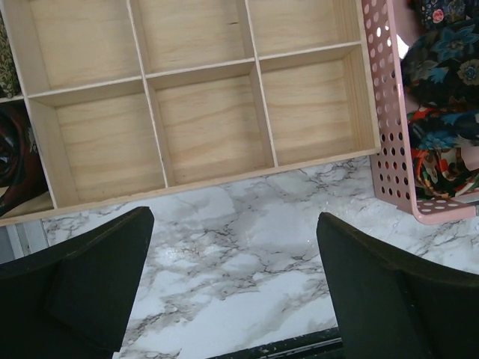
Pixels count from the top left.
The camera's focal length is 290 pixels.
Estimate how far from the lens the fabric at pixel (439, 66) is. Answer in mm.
about 286 mm

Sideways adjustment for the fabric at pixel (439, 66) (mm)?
right: 202 mm

